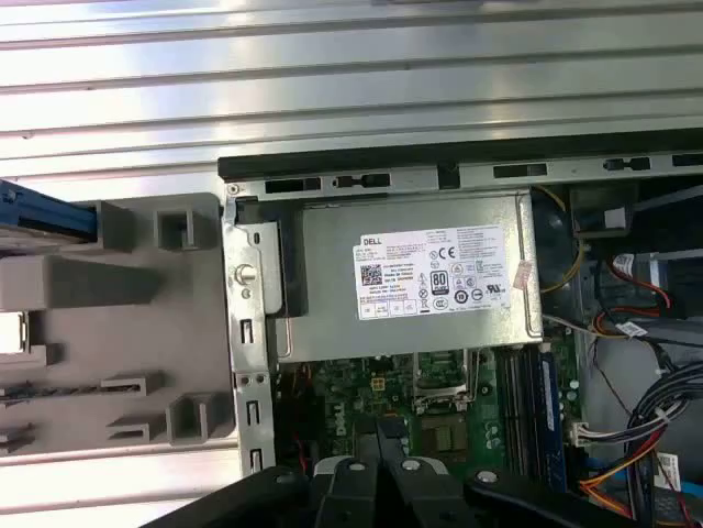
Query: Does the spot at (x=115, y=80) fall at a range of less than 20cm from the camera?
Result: nope
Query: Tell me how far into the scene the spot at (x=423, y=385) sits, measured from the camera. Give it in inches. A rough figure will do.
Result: Roughly 14in from the viewpoint.
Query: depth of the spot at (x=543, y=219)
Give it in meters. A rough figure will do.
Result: Depth: 0.37m.
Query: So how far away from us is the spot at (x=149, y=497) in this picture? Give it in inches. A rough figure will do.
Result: The camera is 14in from the spot at (x=149, y=497).
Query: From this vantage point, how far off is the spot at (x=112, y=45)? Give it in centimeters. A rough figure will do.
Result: 38cm from the camera.
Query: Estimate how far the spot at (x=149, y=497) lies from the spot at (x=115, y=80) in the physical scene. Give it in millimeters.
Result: About 363mm apart.
